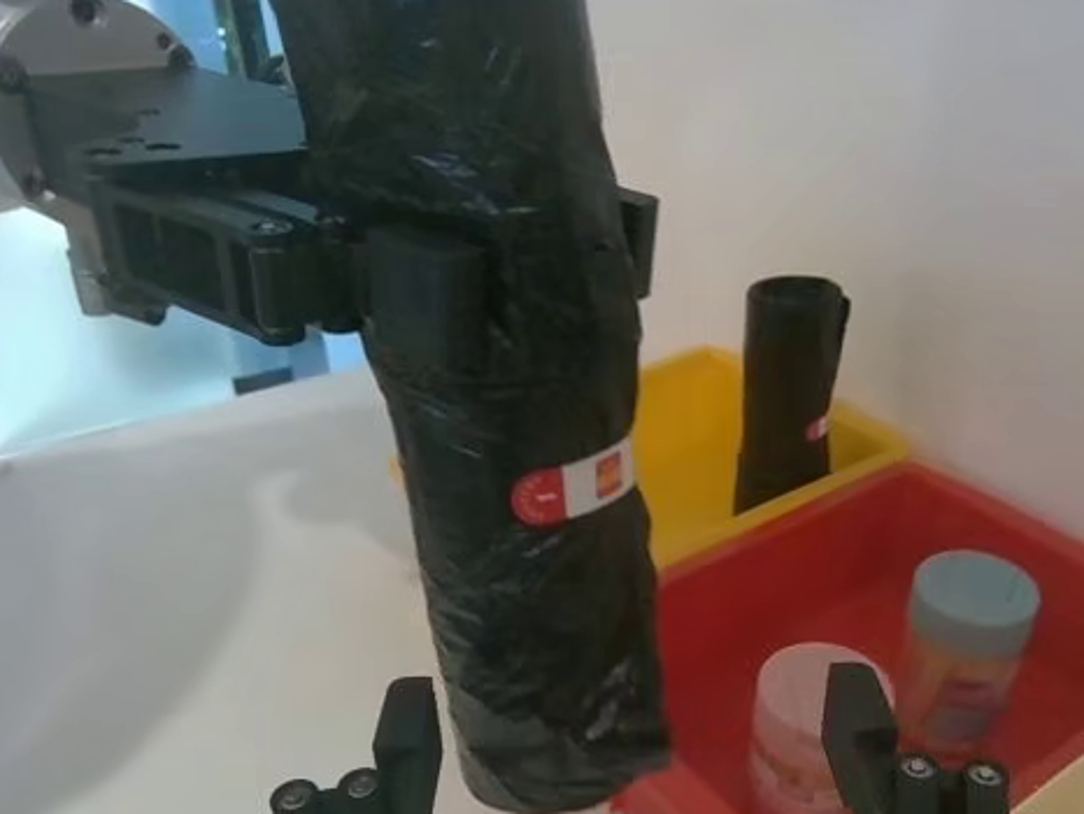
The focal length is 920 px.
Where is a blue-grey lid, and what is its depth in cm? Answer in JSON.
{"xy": [975, 603], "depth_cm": 36.9}
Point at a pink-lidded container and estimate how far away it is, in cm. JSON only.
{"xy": [801, 812], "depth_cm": 33.8}
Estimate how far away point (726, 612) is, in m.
0.44
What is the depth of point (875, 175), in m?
0.48
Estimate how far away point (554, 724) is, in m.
0.18
